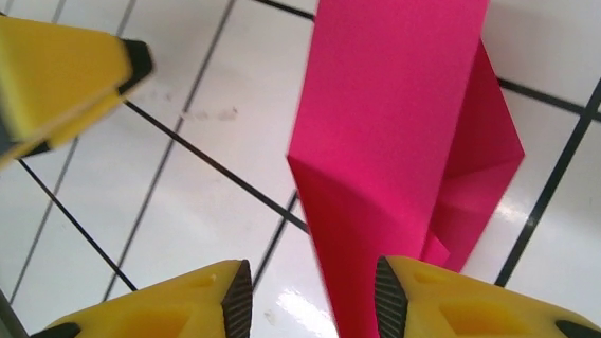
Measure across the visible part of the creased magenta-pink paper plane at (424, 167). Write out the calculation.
Physical span ~ 10.2 cm
Edge pixels: (291, 167), (516, 167)
Span in pixels = 516 - 291 = 225 px
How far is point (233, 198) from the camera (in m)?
0.238
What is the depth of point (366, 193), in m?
0.175
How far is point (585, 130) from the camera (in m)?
0.156
